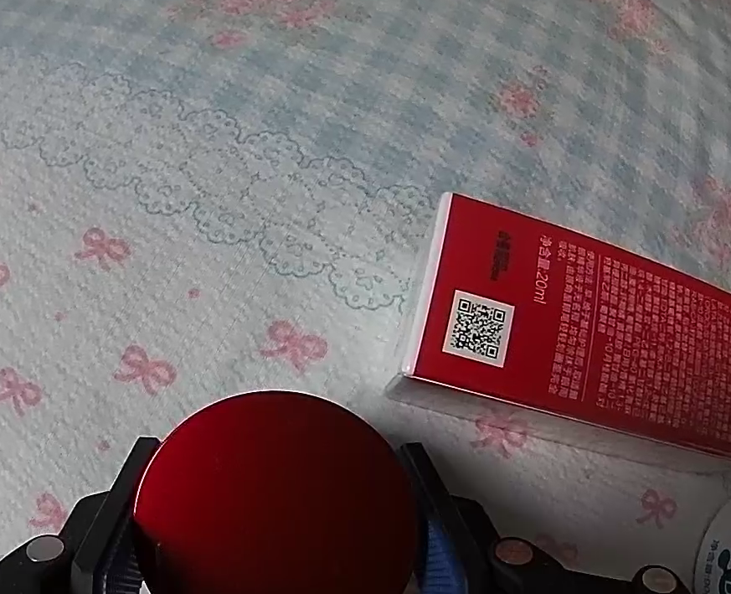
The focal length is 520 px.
From the lens, point (599, 78) is about 169mm away.
The range from the camera to point (361, 222) is 138mm.
The estimated depth of point (522, 229) from the camera is 105mm.
Looking through the camera, point (333, 304) is about 131mm away.
Going straight from point (522, 229) to point (333, 304) covers 51mm.
